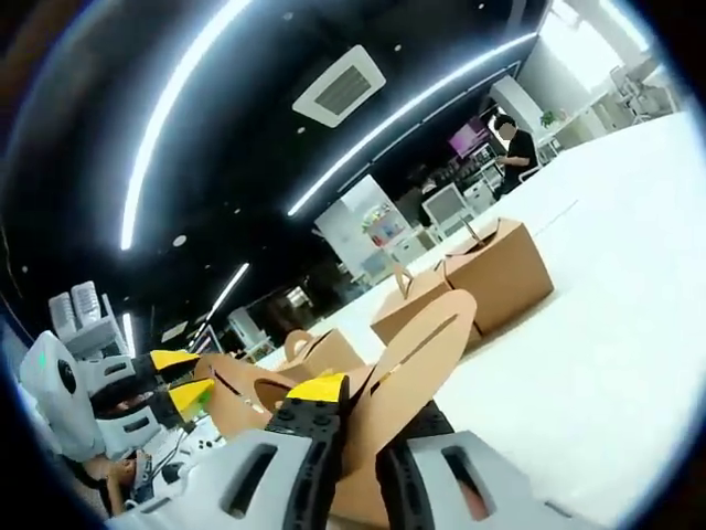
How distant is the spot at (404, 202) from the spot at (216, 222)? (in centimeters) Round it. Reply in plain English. A straight line from the spot at (216, 222) to the spot at (404, 202) would be 365 centimeters long.
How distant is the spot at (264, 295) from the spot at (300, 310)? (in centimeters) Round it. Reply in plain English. A straight line from the spot at (300, 310) to the spot at (264, 295) would be 94 centimeters long.
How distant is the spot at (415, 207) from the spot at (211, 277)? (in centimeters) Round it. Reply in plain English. A straight line from the spot at (211, 277) to the spot at (415, 207) would be 451 centimeters long.
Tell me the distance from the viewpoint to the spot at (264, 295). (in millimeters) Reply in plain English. Looking through the camera, the spot at (264, 295) is about 5028 millimeters away.
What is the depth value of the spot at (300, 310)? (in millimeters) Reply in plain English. The spot at (300, 310) lies at roughly 5007 millimeters from the camera.
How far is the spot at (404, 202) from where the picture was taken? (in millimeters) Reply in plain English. The camera is separated from the spot at (404, 202) by 4792 millimeters.
